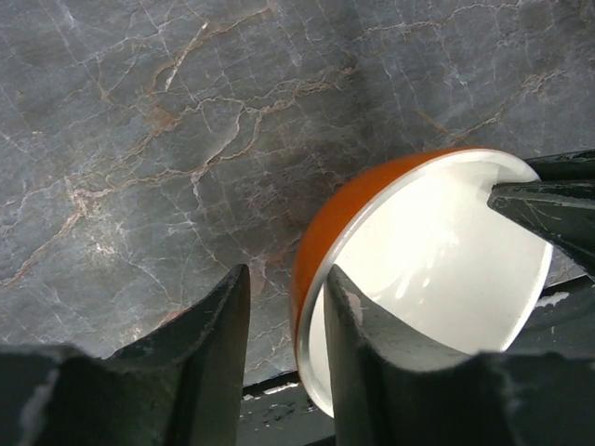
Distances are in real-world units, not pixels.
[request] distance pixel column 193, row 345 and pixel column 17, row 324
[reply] 13.7 cm
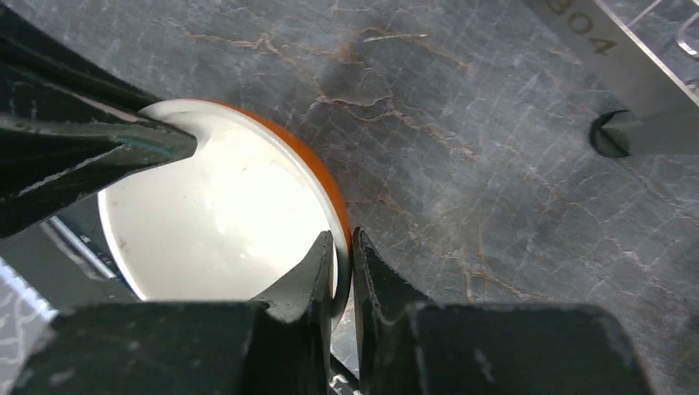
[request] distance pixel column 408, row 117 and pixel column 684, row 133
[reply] 11.3 cm
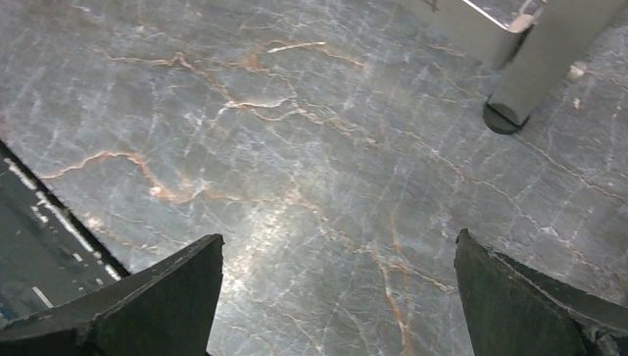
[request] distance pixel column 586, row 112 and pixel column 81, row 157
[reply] 28.5 cm
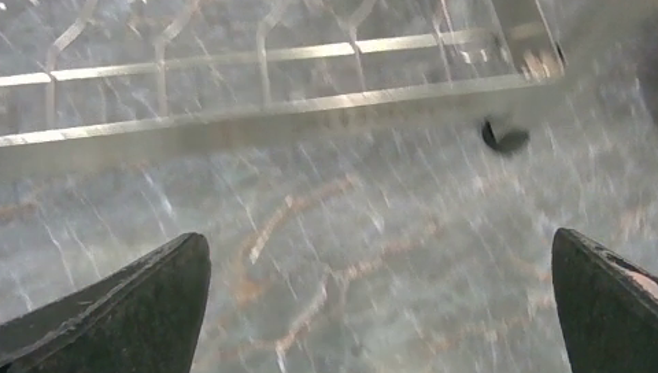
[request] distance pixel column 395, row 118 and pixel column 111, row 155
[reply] 12.9 cm
